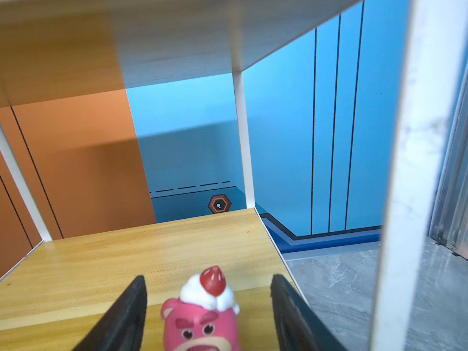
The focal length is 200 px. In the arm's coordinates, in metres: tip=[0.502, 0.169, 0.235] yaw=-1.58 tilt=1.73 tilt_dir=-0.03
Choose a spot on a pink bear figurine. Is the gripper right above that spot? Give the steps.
Pink bear figurine: pixel (200, 327)
Going straight down, the gripper lands at: (206, 286)
Gap right in the image ≈ -0.004 m
Gap up in the image ≈ -0.010 m
Image right, in the arm's axes = (cos(yaw), sin(yaw)) = (cos(-1.58), sin(-1.58)) = (-0.009, -1.000)
Image up, in the arm's axes = (-sin(yaw), cos(yaw)) = (1.000, -0.009)
Move = gap right × image right + gap up × image up = -0.004 × (-0.009, -1.000) + (-0.010) × (1.000, -0.009) = (-0.010, 0.004) m
Target = tip + move = (0.502, 0.169) + (-0.010, 0.004) = (0.492, 0.173) m
Distance to move = √((-0.010)² + 0.004²) = 0.011 m
Lined up (within 0.02 m)? 0.011 < 0.02, so yes
